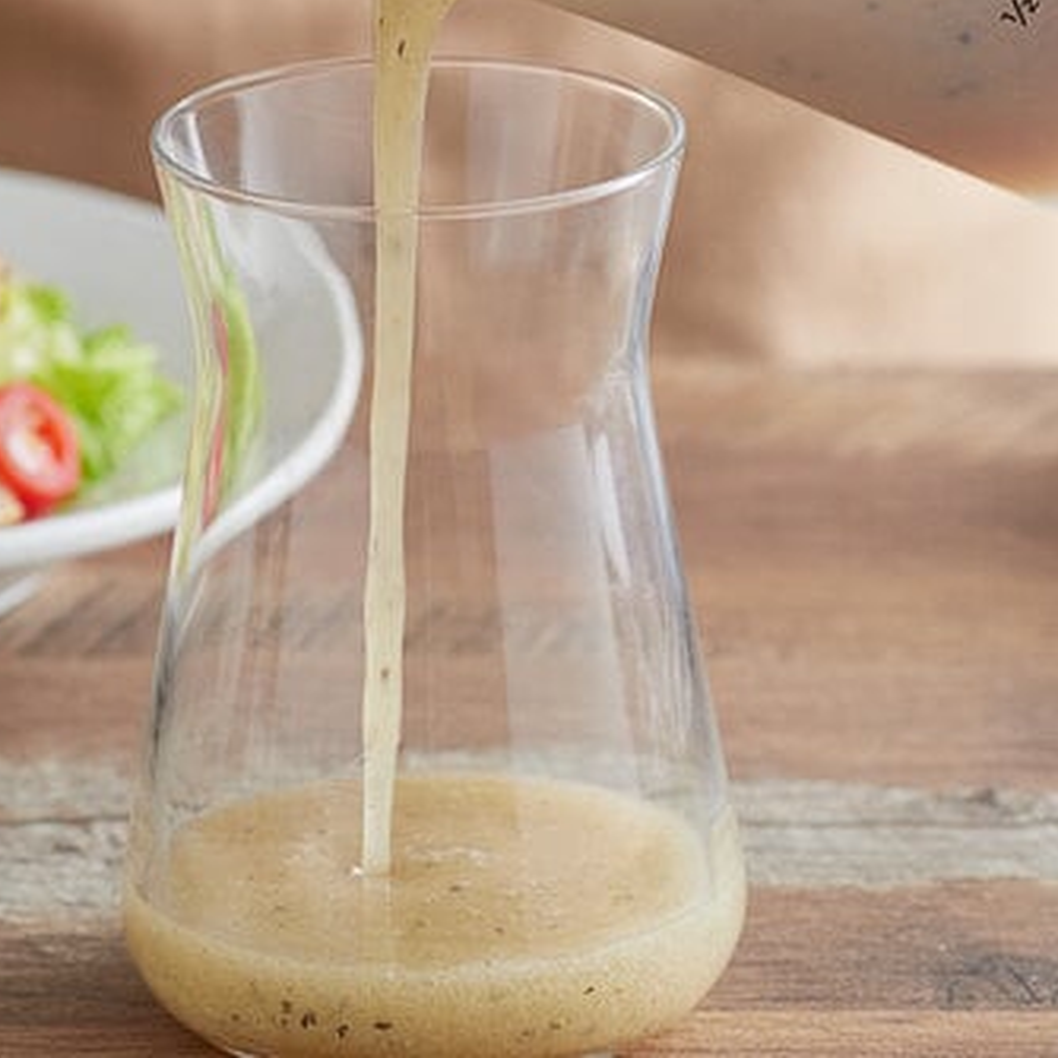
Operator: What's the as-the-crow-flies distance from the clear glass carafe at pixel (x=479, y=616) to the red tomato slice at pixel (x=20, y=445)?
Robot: approximately 19.7 cm
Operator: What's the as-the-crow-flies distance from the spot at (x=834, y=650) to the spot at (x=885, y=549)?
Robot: approximately 4.4 cm
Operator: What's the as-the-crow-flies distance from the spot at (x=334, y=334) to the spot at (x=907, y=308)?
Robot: approximately 43.0 cm
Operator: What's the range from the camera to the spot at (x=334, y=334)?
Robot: approximately 70.1 cm
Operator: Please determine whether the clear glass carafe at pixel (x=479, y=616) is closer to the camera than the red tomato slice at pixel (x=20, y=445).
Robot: yes
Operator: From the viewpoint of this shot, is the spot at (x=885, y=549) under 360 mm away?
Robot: no
